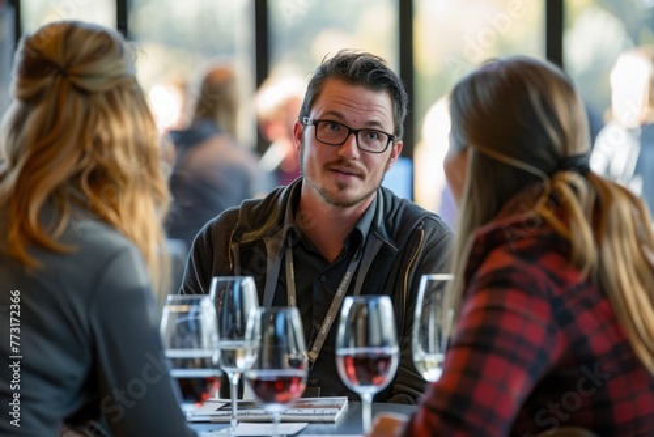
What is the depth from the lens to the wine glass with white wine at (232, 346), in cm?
384.6
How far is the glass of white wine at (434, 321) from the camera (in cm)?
362.6
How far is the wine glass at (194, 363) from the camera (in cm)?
344.9
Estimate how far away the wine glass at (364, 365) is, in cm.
343.1
